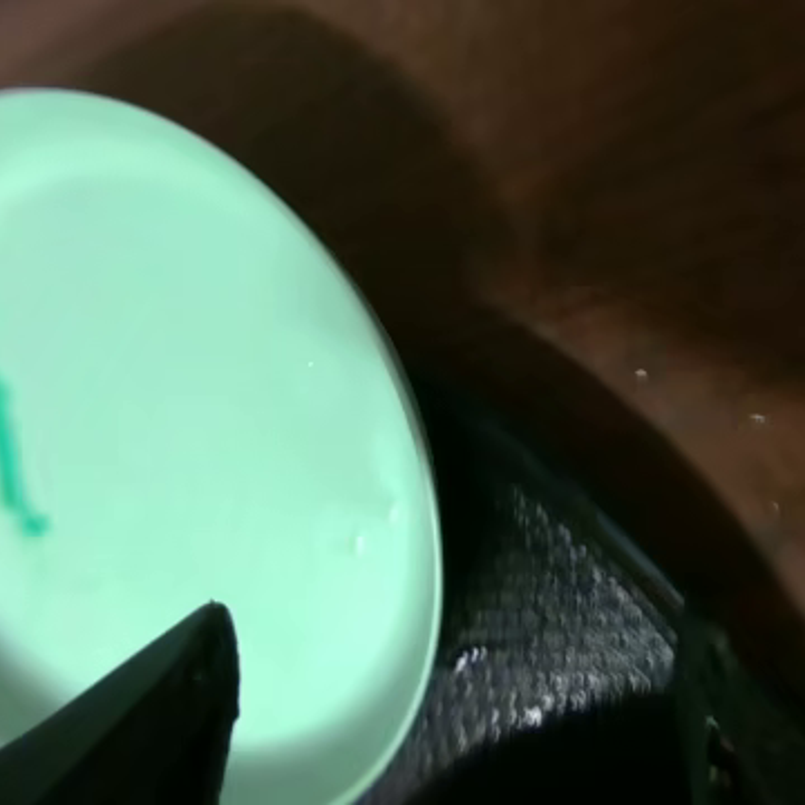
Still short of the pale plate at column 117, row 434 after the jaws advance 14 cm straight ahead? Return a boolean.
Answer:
false
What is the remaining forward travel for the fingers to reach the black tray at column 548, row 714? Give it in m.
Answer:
Roughly 0.047 m ahead of the tips.
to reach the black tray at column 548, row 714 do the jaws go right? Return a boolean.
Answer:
true
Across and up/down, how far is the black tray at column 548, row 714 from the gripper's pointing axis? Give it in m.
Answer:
The gripper should go 0.023 m to the right and 0.061 m down.
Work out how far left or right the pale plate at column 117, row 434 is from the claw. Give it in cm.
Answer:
7.3 cm to the left or so.
